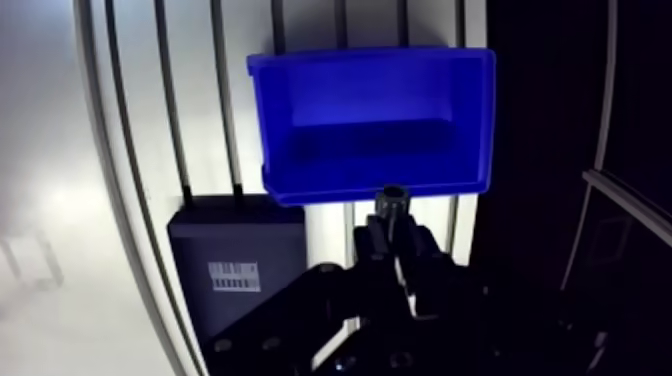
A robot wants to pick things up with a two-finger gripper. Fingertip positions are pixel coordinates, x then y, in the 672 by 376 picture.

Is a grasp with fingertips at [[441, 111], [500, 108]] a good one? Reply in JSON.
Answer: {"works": true}

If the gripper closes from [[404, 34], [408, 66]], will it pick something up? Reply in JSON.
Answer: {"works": true}

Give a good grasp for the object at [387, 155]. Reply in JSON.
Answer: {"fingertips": [[375, 15], [375, 87]]}

